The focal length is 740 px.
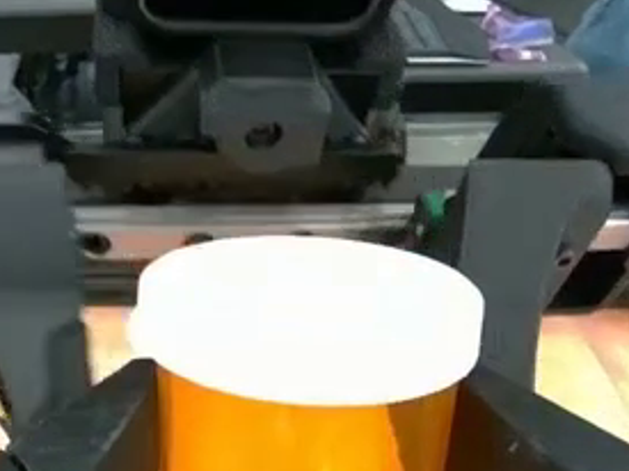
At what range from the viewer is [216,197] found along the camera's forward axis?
15.4 centimetres

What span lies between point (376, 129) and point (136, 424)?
0.306 ft

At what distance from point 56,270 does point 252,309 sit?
40mm

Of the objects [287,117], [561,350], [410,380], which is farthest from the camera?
[561,350]

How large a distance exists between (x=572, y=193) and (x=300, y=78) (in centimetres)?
5.4

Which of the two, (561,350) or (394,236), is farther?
(561,350)

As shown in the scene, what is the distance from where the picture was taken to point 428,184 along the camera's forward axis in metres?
0.164

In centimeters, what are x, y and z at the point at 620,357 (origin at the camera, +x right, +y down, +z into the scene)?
(19.0, 7.7, 48.2)

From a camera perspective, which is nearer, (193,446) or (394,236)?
(193,446)

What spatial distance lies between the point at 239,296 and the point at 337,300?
0.013 metres

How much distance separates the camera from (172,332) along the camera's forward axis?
8.9cm

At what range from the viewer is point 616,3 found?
53.55 inches

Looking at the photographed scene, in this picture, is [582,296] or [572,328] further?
[572,328]

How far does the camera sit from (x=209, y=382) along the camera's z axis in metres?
0.082

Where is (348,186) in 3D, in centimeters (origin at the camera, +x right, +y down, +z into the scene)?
(0.7, -1.0, 15.8)

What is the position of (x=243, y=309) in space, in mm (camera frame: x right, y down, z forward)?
(-9, 9, 93)

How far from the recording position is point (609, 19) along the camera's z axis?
54.28 inches

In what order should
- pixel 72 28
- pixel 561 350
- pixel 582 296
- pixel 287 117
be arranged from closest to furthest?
pixel 287 117, pixel 582 296, pixel 561 350, pixel 72 28

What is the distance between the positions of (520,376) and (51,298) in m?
0.077

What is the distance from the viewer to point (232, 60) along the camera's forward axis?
139 mm

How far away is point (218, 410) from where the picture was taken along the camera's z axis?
82 millimetres

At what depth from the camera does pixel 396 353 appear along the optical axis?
8.6 cm

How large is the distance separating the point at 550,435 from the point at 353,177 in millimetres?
85
